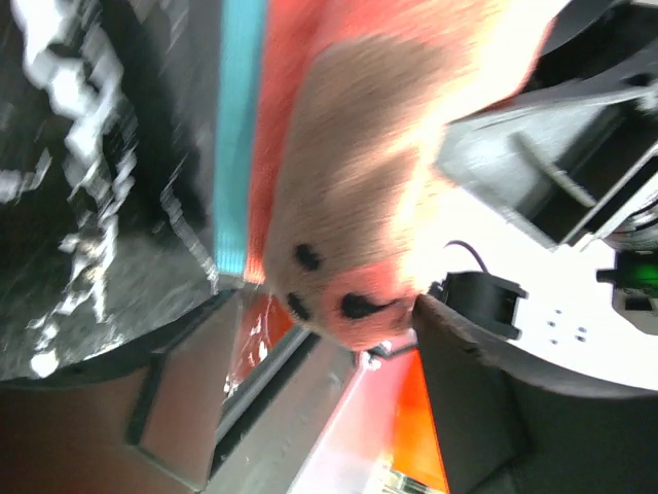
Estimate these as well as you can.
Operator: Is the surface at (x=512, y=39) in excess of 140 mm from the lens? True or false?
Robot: False.
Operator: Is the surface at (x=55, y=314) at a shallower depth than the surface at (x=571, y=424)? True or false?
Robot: False.
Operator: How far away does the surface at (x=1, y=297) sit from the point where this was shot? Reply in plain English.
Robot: 118 mm from the camera.
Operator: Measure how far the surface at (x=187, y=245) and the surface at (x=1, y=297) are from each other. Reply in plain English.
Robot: roughly 75 mm
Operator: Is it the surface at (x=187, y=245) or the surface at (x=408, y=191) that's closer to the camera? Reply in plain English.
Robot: Pretty sure it's the surface at (x=408, y=191).
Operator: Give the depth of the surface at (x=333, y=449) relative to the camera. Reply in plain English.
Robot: Around 455 mm.
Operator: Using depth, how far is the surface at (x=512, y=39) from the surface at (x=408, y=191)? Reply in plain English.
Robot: Straight line: 45 mm.
